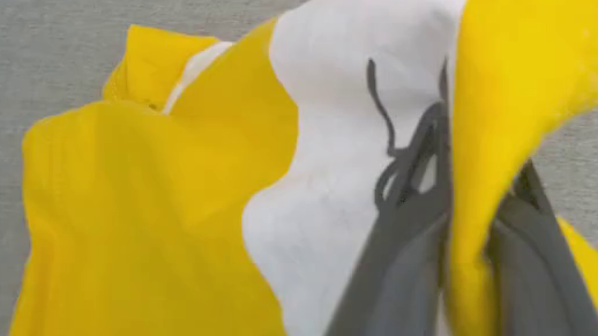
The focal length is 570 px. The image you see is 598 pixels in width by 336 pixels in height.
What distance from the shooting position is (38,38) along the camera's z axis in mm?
299

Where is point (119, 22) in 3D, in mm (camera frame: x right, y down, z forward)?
(-84, -70, 295)

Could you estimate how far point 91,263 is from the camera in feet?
0.708

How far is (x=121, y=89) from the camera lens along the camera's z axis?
265 millimetres

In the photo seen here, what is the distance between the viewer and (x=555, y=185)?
8.74 inches

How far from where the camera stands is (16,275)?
0.256 m

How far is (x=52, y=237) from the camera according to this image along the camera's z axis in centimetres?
22.8

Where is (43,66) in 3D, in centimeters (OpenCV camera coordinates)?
(-11.4, -4.8, 29.2)

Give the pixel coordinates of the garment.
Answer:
(144, 255)

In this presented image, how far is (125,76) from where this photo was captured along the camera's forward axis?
10.45 inches

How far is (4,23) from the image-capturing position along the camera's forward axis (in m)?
0.308
